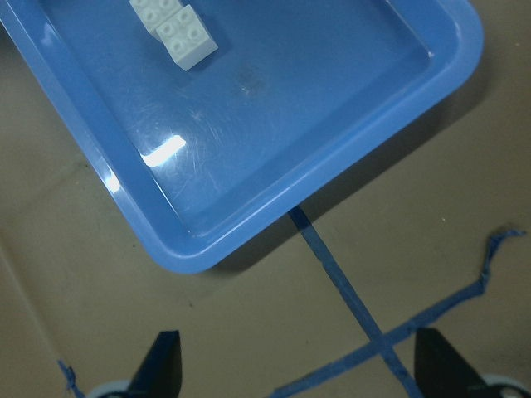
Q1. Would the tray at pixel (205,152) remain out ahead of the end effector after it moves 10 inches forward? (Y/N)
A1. N

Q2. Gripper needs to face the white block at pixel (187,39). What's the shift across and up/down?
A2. left: 2.8 inches and up: 6.3 inches

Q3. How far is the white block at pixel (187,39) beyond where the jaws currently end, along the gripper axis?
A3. approx. 5.7 inches

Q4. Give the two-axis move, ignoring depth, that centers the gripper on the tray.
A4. left: 2.4 inches and up: 3.1 inches

